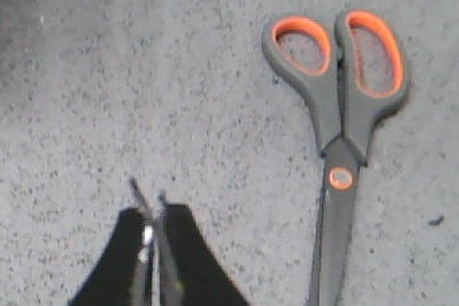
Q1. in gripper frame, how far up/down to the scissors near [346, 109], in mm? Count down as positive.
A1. 63

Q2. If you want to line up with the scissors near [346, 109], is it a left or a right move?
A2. right

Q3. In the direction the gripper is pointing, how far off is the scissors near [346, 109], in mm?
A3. 207

